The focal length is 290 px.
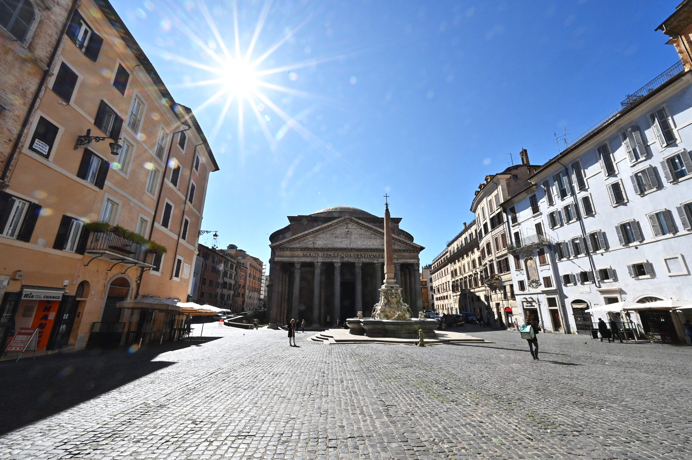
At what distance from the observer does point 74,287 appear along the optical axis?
1217 cm

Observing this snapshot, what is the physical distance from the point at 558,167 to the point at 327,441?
29.5 meters

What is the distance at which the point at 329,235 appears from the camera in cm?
4078

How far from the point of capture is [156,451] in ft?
11.8

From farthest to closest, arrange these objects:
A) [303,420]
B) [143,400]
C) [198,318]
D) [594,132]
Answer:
[198,318] → [594,132] → [143,400] → [303,420]

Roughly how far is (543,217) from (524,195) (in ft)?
11.1

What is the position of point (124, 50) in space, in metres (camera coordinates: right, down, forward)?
(-11.56, -9.35, 15.05)

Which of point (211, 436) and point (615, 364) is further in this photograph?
point (615, 364)

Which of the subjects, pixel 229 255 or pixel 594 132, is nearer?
pixel 594 132

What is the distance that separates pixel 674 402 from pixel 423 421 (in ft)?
17.4

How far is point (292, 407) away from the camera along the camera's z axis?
5.35 m

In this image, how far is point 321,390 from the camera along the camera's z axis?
6.57 metres

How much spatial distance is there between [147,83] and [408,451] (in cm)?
2168

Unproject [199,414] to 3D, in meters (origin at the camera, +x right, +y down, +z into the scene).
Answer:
(-2.52, 3.17, 4.96)

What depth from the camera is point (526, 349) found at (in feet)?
46.4

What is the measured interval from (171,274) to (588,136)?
105ft

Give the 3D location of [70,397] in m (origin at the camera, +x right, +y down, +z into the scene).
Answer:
(-5.55, 3.37, 5.82)

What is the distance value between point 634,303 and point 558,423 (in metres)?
20.3

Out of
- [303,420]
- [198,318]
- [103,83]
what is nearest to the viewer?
[303,420]

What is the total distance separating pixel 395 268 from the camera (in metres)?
38.7

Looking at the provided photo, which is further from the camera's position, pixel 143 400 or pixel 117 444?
pixel 143 400

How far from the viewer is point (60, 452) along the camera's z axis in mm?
3551

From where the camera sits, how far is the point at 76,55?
12.4 meters
